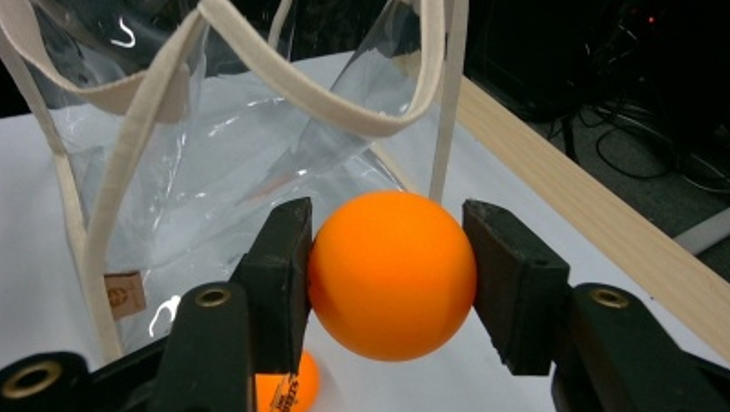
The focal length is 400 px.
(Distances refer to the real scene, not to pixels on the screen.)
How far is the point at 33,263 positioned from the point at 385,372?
0.248 m

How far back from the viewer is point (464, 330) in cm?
26.4

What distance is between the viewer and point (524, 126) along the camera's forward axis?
466 mm

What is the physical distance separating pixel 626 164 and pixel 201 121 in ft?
5.009

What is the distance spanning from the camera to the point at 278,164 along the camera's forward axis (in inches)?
13.70

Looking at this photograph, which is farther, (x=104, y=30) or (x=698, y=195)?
(x=698, y=195)

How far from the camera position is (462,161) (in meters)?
0.381

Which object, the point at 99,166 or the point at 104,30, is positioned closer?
the point at 104,30

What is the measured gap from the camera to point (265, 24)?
36.1cm

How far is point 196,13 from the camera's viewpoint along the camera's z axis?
14.0cm

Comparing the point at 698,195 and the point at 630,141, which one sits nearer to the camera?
the point at 698,195

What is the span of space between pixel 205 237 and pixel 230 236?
0.72 inches

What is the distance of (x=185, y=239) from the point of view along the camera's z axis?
0.946 feet

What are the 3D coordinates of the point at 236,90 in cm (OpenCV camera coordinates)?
(-13.6, -12.3, 41.6)

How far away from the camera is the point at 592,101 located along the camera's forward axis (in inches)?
64.30

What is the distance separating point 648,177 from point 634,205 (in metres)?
0.179

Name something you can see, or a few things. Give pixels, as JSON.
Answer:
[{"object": "orange ball", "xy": [391, 272]}]

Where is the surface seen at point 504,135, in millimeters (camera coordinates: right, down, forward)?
(156, -79, 448)
